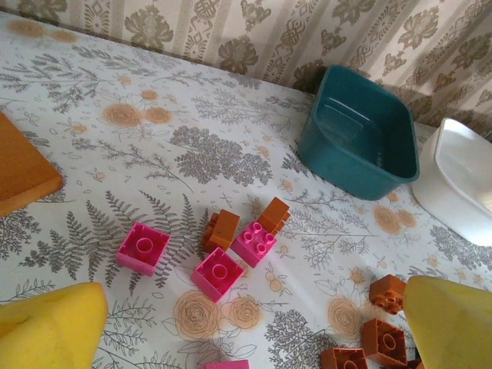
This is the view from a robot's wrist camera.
Looking from the camera, should the label 'the magenta pink lego @ (141, 251) is on the left of the orange lego @ (275, 214)' be rejected?
no
Counting the orange lego @ (275, 214) and the magenta pink lego @ (141, 251), how many lie further left in the image than the magenta pink lego @ (141, 251): one or none?
none
